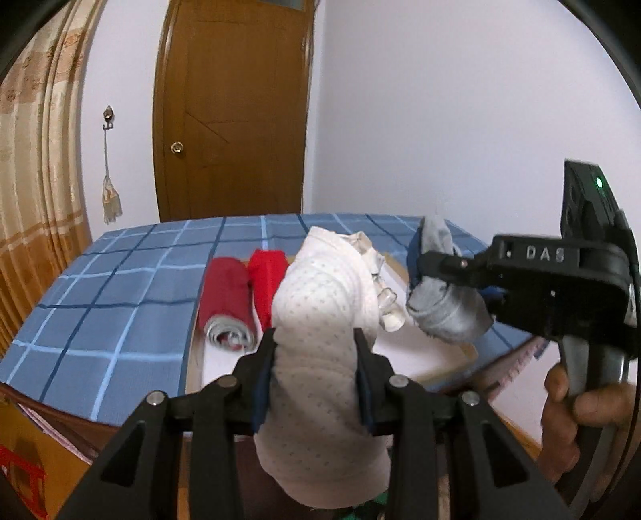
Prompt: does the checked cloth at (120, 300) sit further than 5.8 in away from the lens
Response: Yes.

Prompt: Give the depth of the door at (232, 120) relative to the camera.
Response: Roughly 43.0 in.

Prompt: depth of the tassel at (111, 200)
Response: Roughly 34.9 in.

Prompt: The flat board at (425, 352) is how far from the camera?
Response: Roughly 10.7 in.

